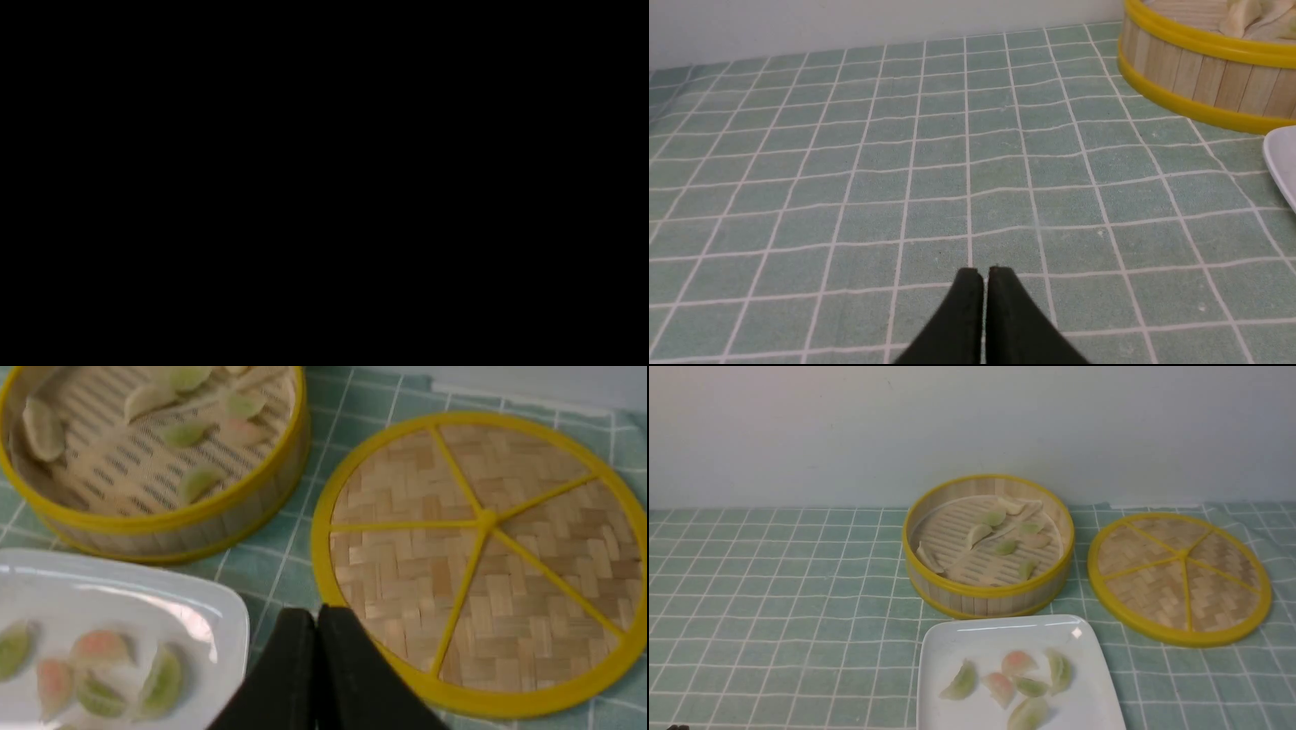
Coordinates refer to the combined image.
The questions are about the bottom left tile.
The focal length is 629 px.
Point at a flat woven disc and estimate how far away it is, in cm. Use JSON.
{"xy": [392, 494], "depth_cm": 51.0}
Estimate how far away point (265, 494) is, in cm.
50.2
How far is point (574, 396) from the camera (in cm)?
57.4
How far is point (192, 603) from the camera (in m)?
0.48
